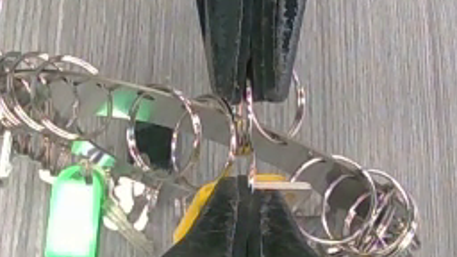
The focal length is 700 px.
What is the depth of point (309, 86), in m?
0.359
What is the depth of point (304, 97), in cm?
35.5
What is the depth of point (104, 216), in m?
0.317
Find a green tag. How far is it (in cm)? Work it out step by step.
Pixel: (75, 195)
Endpoints: (48, 220), (101, 226)
Apparent size = √((101 − 48)² + (226 − 220)²) = 53 px
Real size ≈ 2.3 cm
Distance = focal length × real size ÷ apparent size = 700 × 2.3 ÷ 53 = 30.4 cm
